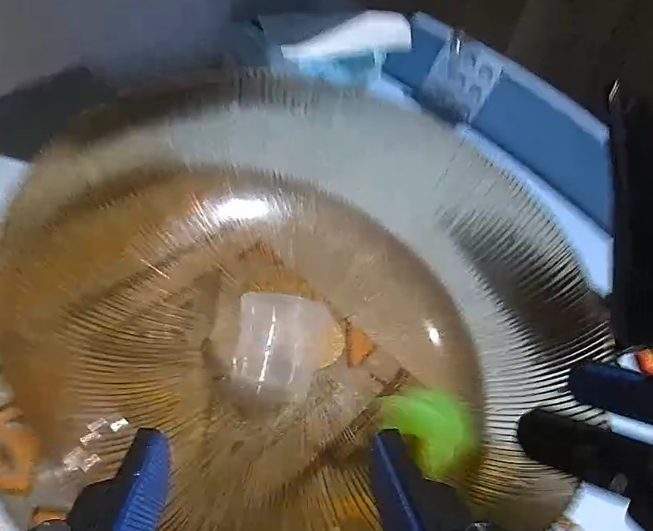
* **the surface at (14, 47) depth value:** 244 millimetres
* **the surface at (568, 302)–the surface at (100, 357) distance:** 222 millimetres
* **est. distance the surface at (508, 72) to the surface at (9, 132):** 423 millimetres
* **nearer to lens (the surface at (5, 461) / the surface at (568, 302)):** the surface at (5, 461)
